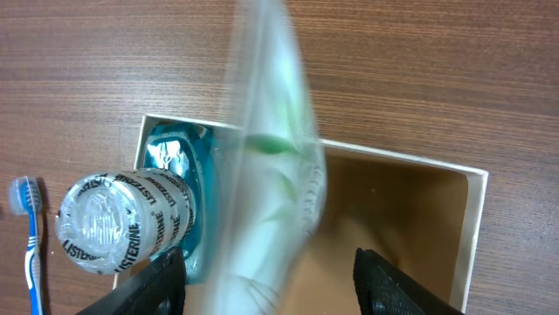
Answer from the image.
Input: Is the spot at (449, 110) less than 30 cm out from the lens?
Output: Yes
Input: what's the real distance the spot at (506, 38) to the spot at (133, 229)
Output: 30.2 cm
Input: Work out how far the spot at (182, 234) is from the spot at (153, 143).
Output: 4.6 cm
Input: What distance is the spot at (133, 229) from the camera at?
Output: 8.2 cm
